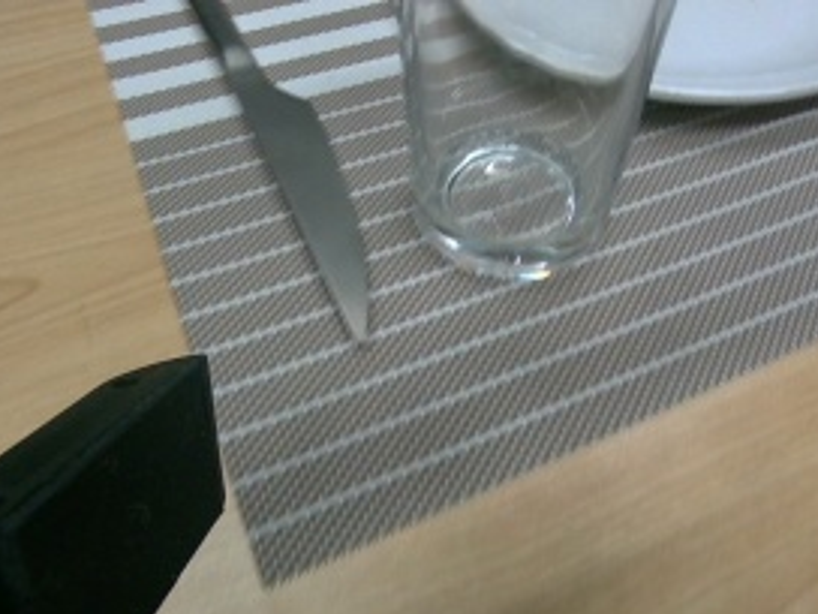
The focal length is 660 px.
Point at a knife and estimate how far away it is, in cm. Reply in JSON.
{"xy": [290, 133], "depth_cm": 20.8}
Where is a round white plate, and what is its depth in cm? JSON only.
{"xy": [756, 52], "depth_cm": 23.3}
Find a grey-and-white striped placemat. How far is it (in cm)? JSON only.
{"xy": [804, 209], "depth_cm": 20.4}
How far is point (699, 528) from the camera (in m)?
0.15
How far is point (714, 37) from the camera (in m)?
0.24
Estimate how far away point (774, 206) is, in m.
0.20
